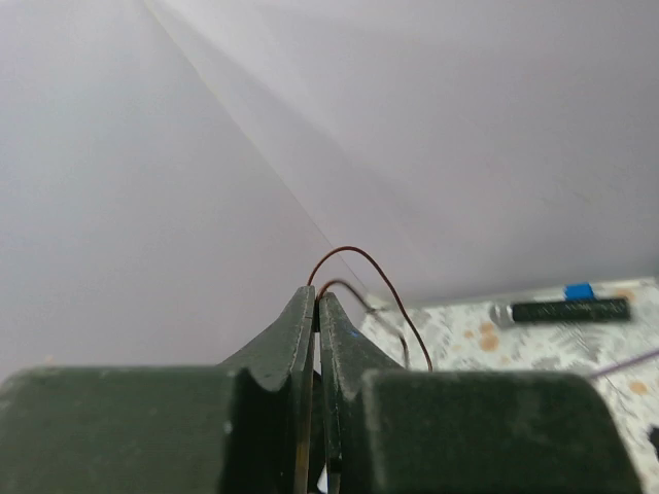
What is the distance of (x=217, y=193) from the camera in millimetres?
837

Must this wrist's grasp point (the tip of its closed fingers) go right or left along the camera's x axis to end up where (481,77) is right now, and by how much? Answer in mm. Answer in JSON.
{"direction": "right", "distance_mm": 243}

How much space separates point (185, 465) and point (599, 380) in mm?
762

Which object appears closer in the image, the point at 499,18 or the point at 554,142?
the point at 499,18

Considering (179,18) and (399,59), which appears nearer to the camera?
(399,59)

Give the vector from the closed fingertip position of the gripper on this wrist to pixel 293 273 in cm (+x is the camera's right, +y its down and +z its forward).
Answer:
(-6.4, 3.5, 81.0)

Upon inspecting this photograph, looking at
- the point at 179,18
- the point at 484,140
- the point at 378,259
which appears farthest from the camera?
the point at 378,259

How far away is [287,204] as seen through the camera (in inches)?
38.64

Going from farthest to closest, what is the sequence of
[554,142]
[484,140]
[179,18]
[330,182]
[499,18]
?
1. [330,182]
2. [179,18]
3. [484,140]
4. [554,142]
5. [499,18]

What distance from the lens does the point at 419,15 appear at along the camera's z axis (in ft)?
1.889

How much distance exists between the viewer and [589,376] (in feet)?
2.080

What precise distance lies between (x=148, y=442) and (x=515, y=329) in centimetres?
85.5

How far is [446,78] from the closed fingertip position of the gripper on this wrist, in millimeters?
592

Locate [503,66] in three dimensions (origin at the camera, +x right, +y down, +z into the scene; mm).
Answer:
(264, -268, 581)

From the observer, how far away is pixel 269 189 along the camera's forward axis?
94.4cm

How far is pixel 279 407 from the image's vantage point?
4.5cm

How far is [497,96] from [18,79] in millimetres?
730

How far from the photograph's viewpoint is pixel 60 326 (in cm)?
59.3

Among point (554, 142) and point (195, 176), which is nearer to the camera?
point (554, 142)

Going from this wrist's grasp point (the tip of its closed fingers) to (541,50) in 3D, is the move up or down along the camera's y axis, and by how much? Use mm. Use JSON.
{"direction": "up", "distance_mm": 291}

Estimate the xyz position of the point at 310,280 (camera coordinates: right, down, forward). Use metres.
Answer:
(-0.026, 0.071, 0.963)

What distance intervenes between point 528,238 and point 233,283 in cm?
59.1

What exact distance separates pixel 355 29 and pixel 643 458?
2.388ft

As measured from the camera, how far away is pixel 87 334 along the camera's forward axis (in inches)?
24.31

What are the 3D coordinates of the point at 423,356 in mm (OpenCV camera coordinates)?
(221, 229, 871)

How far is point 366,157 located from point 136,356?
0.557 metres

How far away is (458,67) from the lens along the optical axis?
23.95 inches
